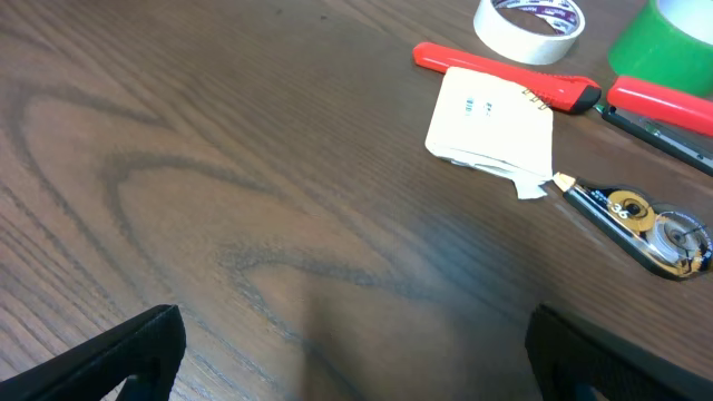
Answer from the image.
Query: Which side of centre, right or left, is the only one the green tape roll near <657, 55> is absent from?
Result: left
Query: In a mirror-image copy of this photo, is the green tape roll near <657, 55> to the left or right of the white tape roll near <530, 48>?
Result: left
